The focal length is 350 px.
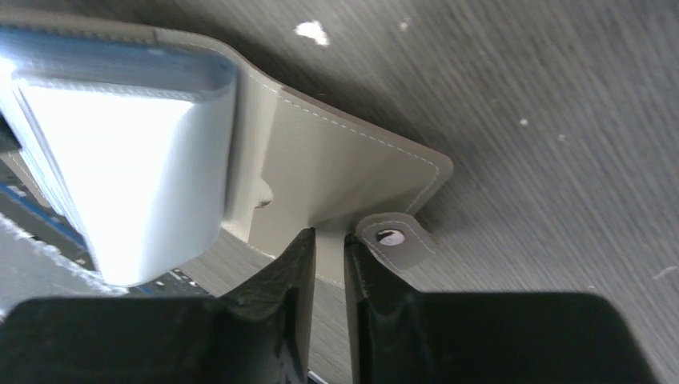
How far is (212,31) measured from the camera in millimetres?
113

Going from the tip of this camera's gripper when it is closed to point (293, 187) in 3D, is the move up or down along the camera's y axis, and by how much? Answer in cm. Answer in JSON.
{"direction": "up", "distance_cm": 2.1}

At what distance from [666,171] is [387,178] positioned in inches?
3.13

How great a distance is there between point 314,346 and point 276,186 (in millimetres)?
162

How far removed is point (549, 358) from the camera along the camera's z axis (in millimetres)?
31

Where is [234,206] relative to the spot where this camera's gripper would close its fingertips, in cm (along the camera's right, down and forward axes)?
(-4.1, -1.3, 0.2)

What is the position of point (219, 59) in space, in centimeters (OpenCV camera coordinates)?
(-3.6, -4.2, 10.6)

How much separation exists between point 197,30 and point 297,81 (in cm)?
3.7

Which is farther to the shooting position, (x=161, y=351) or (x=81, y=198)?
(x=81, y=198)

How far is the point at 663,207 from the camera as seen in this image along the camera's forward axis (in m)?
0.10

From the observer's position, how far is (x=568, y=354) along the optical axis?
3.1 centimetres

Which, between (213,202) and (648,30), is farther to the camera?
(213,202)

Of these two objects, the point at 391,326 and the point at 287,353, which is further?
the point at 287,353

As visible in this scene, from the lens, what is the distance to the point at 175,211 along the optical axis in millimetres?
126

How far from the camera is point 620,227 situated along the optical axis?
113 millimetres

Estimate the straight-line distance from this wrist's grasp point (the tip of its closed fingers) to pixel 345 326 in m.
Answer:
0.09

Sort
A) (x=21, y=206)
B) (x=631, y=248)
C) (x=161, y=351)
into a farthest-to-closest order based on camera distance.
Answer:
(x=21, y=206), (x=631, y=248), (x=161, y=351)

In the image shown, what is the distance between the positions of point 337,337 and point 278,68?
0.18 metres

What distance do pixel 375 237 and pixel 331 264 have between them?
0.04 metres

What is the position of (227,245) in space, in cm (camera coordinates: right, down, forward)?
(-6.2, 2.8, 19.8)

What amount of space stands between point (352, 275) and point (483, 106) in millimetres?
63

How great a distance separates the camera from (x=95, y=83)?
0.09 m

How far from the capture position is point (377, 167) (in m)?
0.12

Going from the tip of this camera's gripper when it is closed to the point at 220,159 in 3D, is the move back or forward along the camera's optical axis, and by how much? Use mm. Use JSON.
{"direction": "back", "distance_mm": 26}

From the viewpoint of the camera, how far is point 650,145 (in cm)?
9.4

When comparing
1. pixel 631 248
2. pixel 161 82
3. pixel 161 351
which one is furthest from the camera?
pixel 631 248

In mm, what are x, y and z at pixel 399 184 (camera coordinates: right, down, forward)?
(23, -4, 123)
